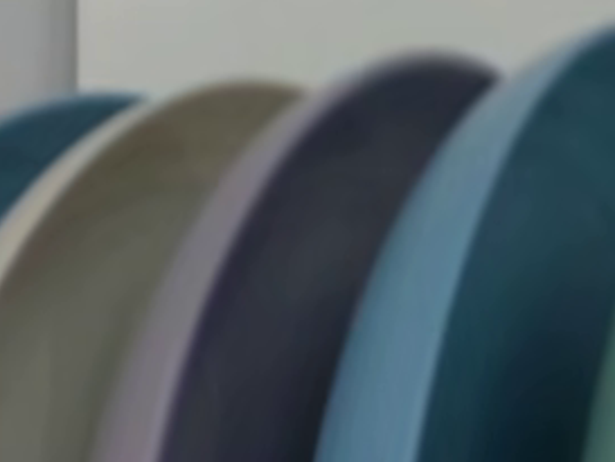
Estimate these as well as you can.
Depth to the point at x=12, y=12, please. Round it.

I'd say 16 in.

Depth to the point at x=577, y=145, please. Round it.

I'd say 9 in.

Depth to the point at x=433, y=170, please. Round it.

I'd say 8 in.

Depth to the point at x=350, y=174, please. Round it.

I'd say 9 in.

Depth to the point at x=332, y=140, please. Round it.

I'd say 9 in.

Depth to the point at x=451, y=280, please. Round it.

I'd say 7 in.

